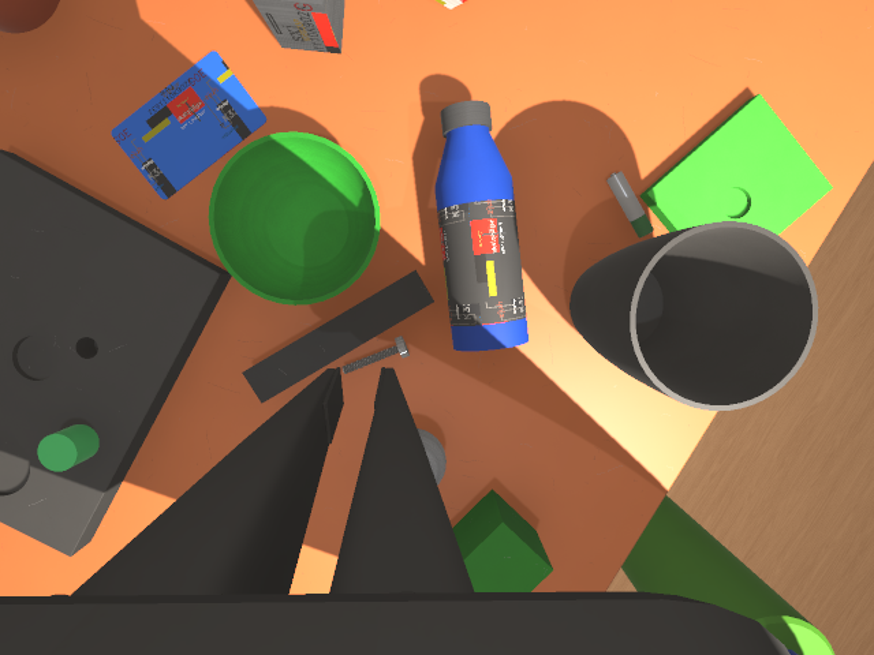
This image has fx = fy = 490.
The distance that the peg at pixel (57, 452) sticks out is 2.0cm.
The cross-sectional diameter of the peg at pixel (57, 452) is 2.3cm.
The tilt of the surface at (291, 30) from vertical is 0 degrees.
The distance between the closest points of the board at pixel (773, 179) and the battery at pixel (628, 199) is 0.5cm.
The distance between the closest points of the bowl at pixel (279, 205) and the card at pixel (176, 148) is 3.0cm.
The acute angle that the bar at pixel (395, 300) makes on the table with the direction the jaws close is 30 degrees.
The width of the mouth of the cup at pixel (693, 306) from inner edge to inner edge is 7.6cm.
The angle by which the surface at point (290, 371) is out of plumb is 90 degrees.
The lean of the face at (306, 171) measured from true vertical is 47 degrees.
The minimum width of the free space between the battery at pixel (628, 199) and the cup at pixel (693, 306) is 1.4cm.
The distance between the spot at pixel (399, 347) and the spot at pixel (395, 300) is 3.1cm.
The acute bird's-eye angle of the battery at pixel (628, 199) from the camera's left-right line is 58 degrees.
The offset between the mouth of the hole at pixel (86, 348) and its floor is 1.7cm.
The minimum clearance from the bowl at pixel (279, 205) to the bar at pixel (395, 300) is 1.4cm.
